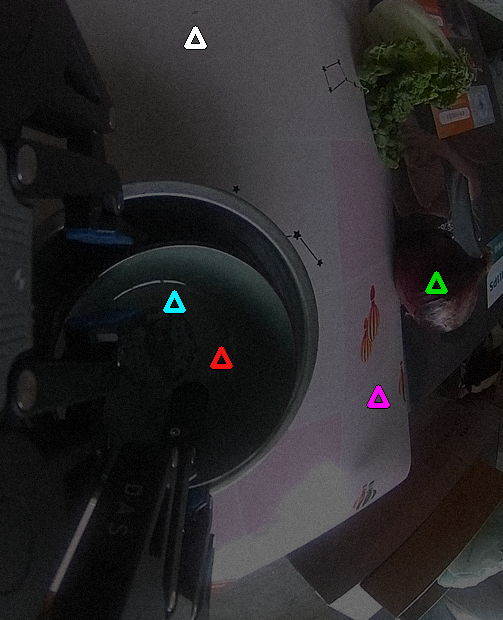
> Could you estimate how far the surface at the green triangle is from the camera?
0.316 m
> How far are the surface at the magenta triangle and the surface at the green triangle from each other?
0.118 m
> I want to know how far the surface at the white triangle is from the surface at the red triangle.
0.181 m
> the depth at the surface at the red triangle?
0.188 m
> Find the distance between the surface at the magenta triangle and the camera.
0.345 m
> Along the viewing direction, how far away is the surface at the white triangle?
0.178 m
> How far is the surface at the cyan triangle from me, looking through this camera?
0.178 m
